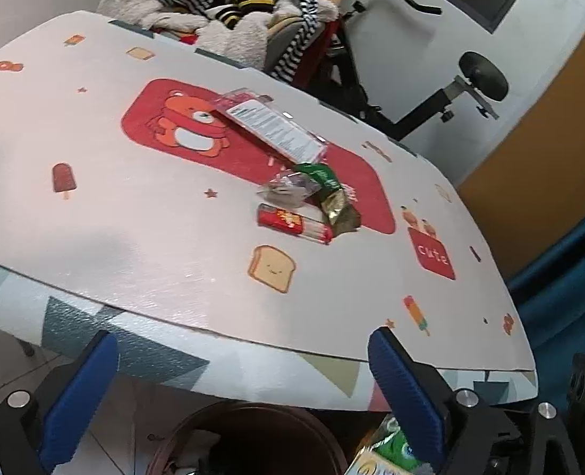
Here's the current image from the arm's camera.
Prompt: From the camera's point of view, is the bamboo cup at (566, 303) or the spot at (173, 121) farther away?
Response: Bamboo cup not found.

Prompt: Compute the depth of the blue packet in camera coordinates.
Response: Not in view.

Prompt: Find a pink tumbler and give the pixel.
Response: Not in the image.

Prompt: Find a gold-and-green wrapper and give the pixel.
Response: (337, 200)

Prompt: The spot at (433, 431) to the tablecloth at (31, 205), how far?
Response: Approx. 11.1 inches.

